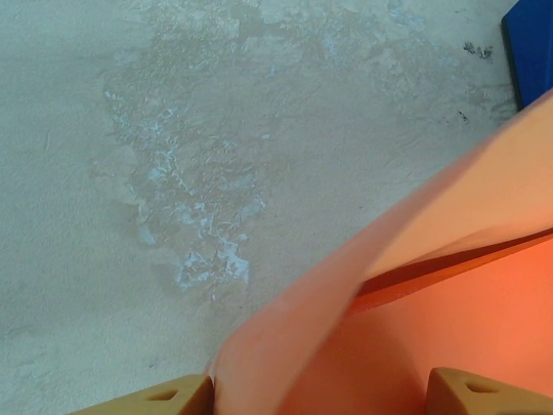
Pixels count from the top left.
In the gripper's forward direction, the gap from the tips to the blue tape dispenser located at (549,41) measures 27.8 cm.
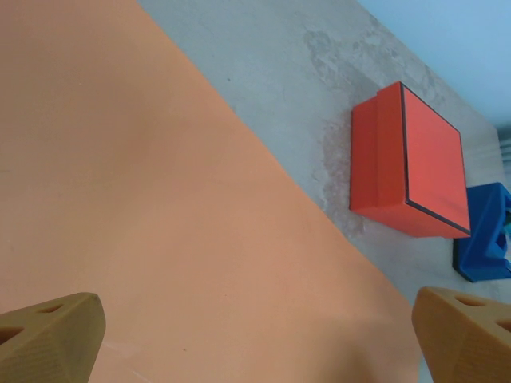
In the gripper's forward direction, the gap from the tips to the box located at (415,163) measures 24.4 cm.
